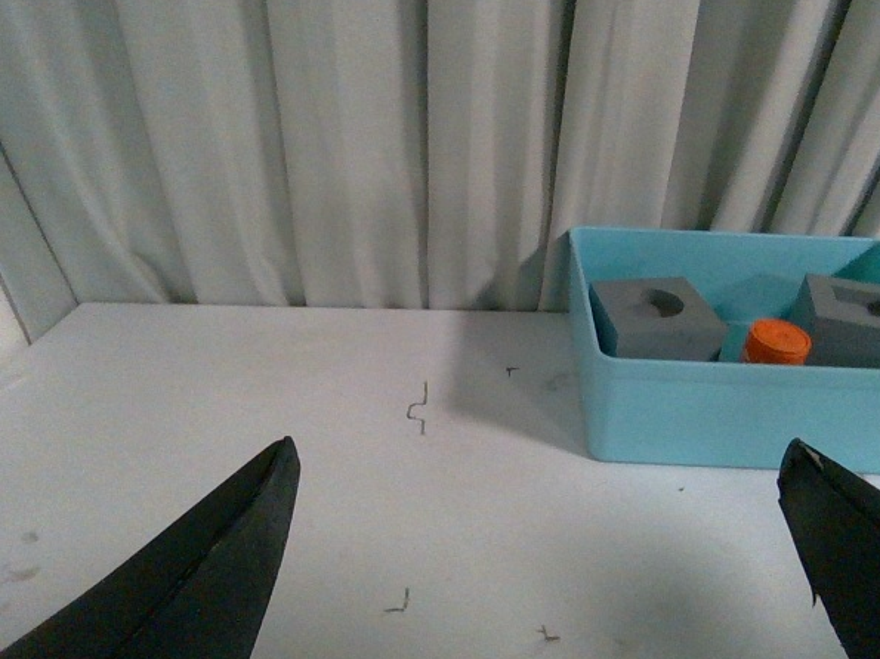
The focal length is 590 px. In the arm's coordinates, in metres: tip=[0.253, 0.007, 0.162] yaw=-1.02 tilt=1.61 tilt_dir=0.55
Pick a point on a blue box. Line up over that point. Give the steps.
Blue box: pixel (728, 412)
Spot straight below the gripper: below the picture
Error right in the picture: about 0.184 m
Error up in the picture: about 0.263 m
Picture right, in the arm's axes = (cos(yaw), sin(yaw)) = (cos(-1.02), sin(-1.02)) = (0.523, -0.852)
Picture up, in the arm's axes = (-sin(yaw), cos(yaw)) = (0.852, 0.523)
Move = error right * picture right + error up * picture up = 0.184 * (0.523, -0.852) + 0.263 * (0.852, 0.523) = (0.320, -0.019) m
Goal = tip + move = (0.253, 0.007) + (0.320, -0.019) = (0.573, -0.012) m
Distance to move = sqrt(0.320^2 + (-0.019)^2) = 0.321 m
Lined up already (within 0.02 m)? 0.321 >= 0.02, so no
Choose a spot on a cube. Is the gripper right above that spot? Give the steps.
Cube: pixel (652, 319)
Spot straight below the gripper: below the picture
Error right in the picture: about 0.147 m
Error up in the picture: about 0.349 m
Picture right, in the arm's axes = (cos(yaw), sin(yaw)) = (cos(-1.02), sin(-1.02)) = (0.523, -0.852)
Picture up, in the arm's axes = (-sin(yaw), cos(yaw)) = (0.852, 0.523)
Move = error right * picture right + error up * picture up = 0.147 * (0.523, -0.852) + 0.349 * (0.852, 0.523) = (0.374, 0.057) m
Goal = tip + move = (0.253, 0.007) + (0.374, 0.057) = (0.627, 0.064) m
Distance to move = sqrt(0.374^2 + 0.057^2) = 0.378 m
Lined up (within 0.02 m)? 0.378 >= 0.02, so no
